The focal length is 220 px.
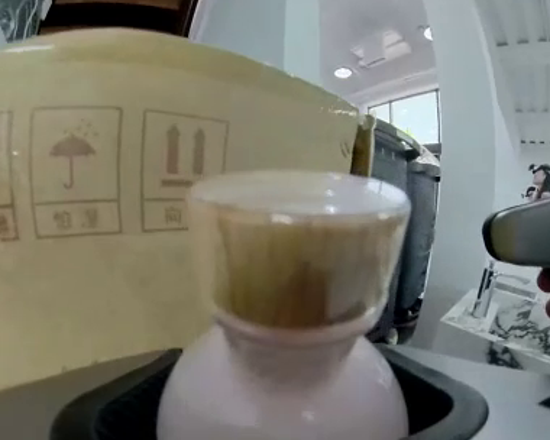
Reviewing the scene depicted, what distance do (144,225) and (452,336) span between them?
62.0 centimetres

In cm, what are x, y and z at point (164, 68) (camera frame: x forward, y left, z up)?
(10.2, 6.1, 8.5)

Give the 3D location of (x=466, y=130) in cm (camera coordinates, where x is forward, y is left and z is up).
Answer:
(73.1, -81.3, 40.1)

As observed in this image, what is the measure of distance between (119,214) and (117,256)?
0.081 feet

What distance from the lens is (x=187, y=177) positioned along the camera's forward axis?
123mm

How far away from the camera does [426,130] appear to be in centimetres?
466.7

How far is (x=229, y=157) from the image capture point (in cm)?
13.5

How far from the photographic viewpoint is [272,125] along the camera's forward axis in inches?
5.79

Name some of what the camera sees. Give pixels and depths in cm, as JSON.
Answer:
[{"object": "round-bellied pale pink bottle", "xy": [282, 436], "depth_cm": 4.5}]

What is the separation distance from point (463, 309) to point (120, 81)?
2.551 feet

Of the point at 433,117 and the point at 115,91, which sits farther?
the point at 433,117

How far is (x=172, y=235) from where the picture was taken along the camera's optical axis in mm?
125

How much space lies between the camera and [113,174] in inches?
3.96

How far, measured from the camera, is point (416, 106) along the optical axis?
189.94 inches

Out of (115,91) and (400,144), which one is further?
(400,144)

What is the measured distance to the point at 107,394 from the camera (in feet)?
0.151

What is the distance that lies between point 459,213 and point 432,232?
0.516 meters

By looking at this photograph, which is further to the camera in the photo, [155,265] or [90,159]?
[155,265]
